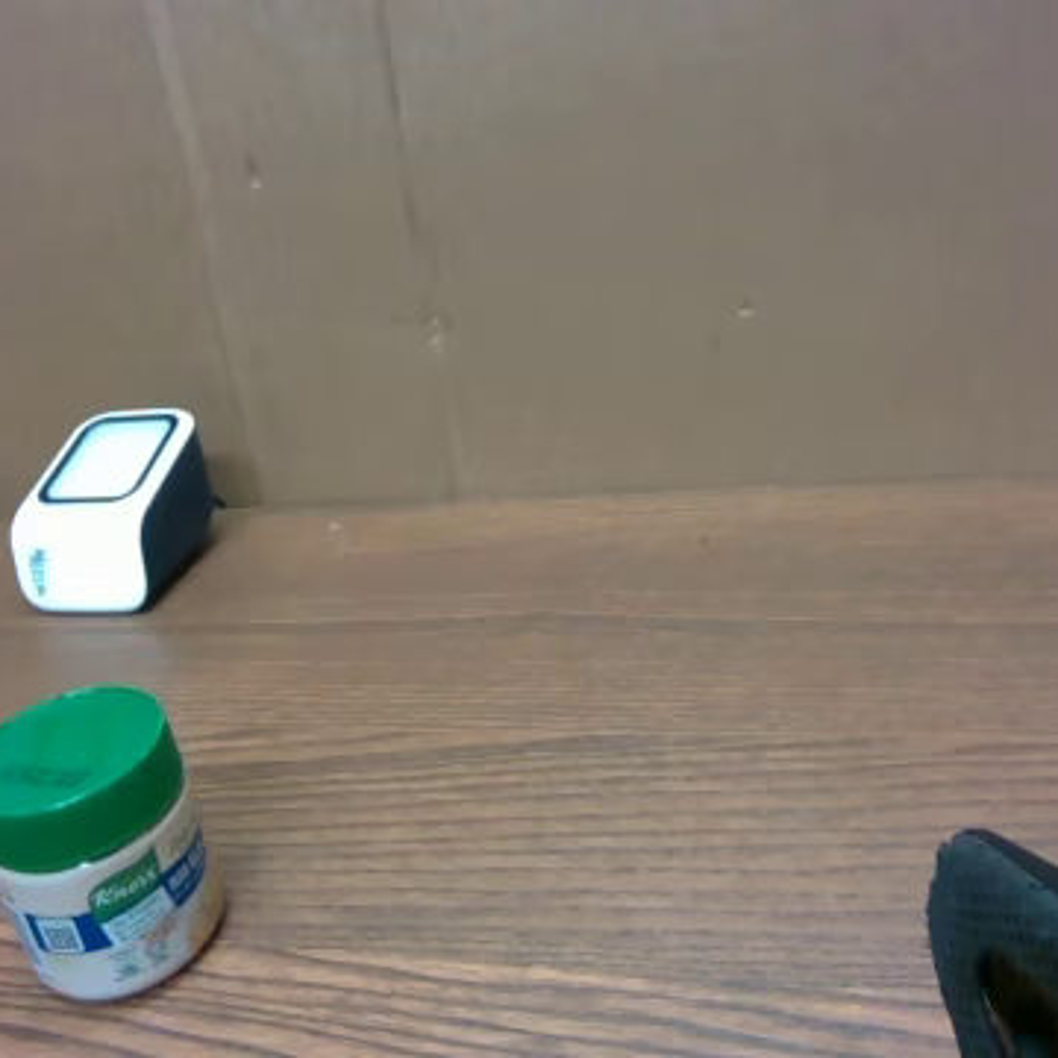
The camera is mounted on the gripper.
If a scanner read this picture from top to bottom, which of the green-lidded jar at pixel column 69, row 780 or the white barcode scanner at pixel column 110, row 530 would get scanned last?
Answer: The green-lidded jar.
If you read the photo like a line of English text, does the green-lidded jar at pixel column 69, row 780 come before or after the middle?
Answer: Before.
